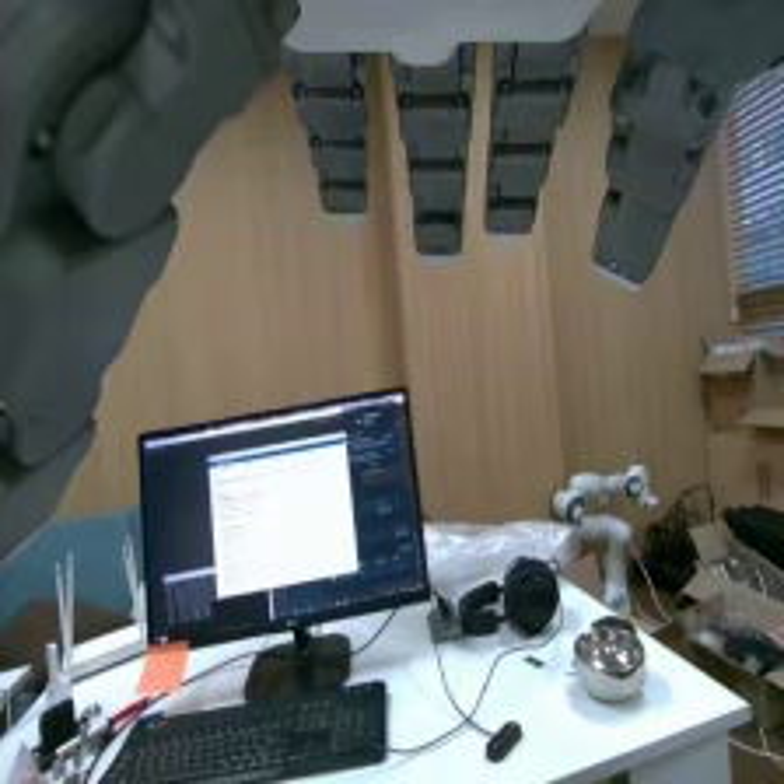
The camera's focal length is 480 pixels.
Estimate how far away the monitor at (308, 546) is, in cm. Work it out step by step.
Physical span ~ 54.2 cm
Opposite edges: (144, 565), (422, 533)
Span in the image = sqrt((422 - 144)**2 + (565 - 533)**2) = 280 px
Depth = focal length * physical span / span in the image = 480 * 54.2 / 280 = 92.9 cm
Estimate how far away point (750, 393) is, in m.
2.87
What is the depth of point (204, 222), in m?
2.56
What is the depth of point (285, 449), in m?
0.96
